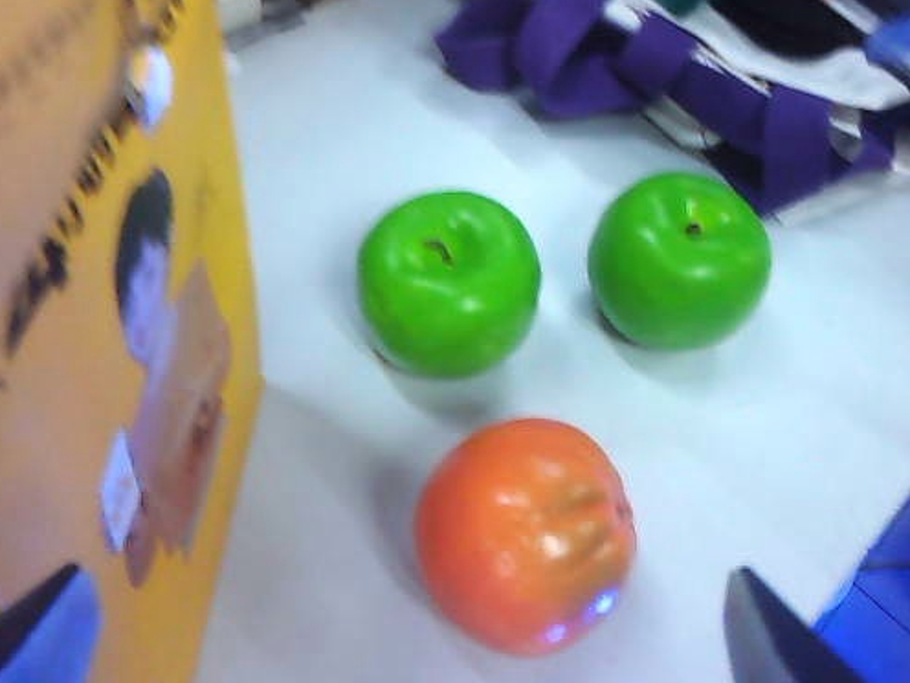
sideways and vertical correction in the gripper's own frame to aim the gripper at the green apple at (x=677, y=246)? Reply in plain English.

It's 87 mm right and 92 mm down.

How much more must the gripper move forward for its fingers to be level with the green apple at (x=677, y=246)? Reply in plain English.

Approx. 243 mm.

